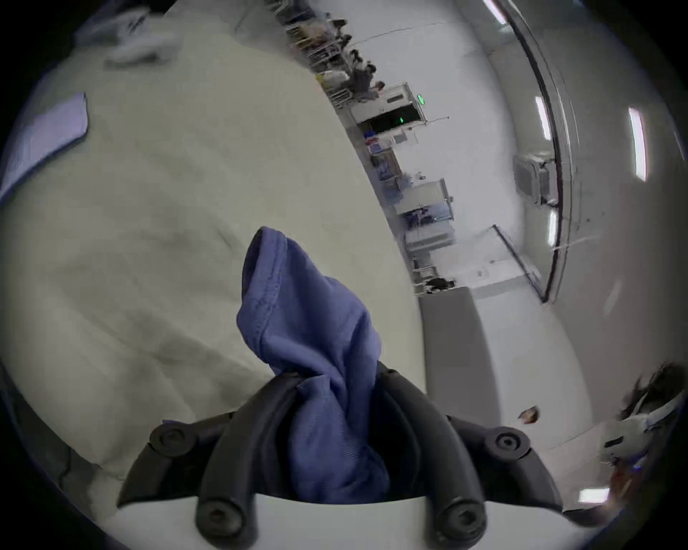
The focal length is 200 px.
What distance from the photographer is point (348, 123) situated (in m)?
4.140

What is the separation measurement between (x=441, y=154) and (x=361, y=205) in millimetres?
6770

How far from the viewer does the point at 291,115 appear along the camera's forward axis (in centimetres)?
45.6

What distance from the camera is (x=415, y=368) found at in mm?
1047

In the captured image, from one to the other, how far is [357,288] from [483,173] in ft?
25.658

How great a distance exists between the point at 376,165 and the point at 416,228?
2921mm

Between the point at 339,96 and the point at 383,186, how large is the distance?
3144mm

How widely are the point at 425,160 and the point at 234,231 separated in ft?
23.985

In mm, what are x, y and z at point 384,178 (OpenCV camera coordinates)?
(1286, -3092, 5891)

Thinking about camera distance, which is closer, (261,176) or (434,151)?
(261,176)

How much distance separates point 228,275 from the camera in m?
0.225

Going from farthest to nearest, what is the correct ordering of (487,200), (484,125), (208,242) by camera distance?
(487,200)
(484,125)
(208,242)

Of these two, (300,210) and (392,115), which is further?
(392,115)

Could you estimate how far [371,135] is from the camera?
5.791m

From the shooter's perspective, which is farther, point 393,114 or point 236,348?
point 393,114

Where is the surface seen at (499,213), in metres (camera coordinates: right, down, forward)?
(6.072, -2.455, 6.186)

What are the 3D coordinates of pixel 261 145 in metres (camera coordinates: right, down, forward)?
(-0.162, -0.254, 0.323)

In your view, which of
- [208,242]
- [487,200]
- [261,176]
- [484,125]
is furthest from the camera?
[487,200]

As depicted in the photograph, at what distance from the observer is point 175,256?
165 mm

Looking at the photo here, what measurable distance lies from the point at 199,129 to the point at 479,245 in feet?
30.478

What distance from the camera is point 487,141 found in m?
4.704

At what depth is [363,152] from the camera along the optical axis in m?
4.776

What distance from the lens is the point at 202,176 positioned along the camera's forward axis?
204 millimetres
